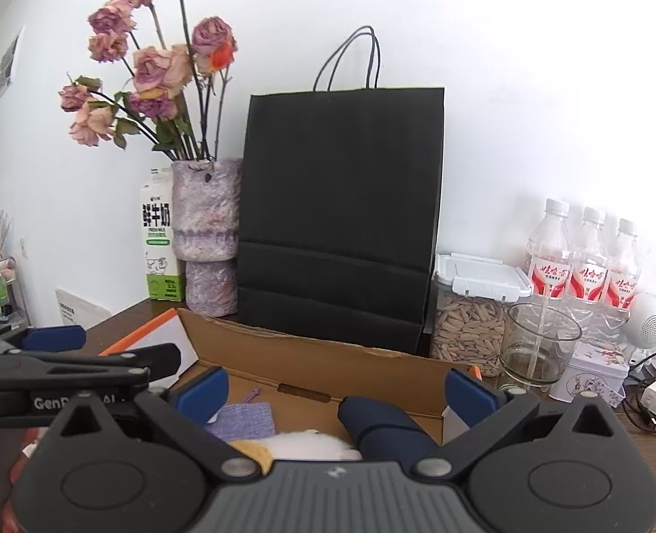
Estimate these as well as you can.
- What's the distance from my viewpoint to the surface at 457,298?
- approx. 0.358 metres
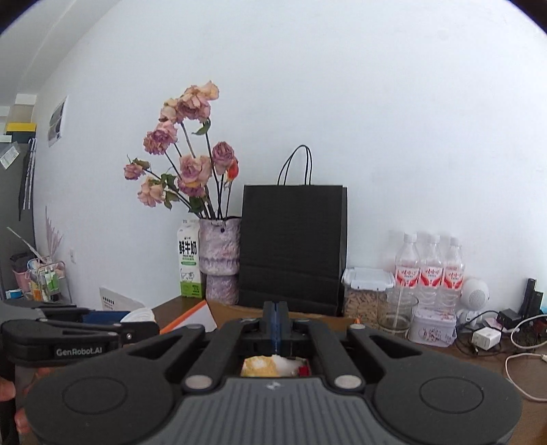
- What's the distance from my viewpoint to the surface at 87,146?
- approx. 1.077 metres
